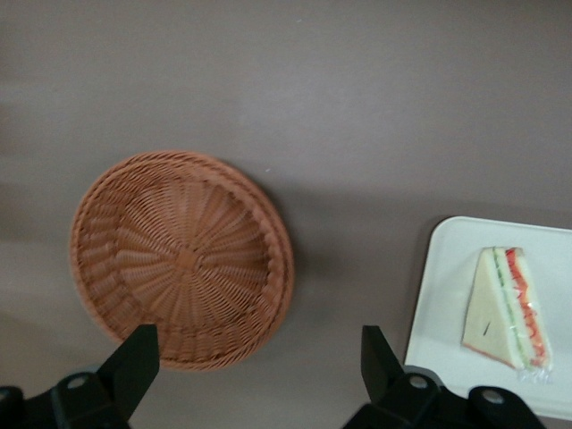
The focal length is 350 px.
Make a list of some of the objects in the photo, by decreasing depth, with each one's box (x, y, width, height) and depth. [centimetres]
1. brown wicker basket: [71, 151, 222, 219]; 47.3 cm
2. white tray: [406, 216, 166, 204]; 44.7 cm

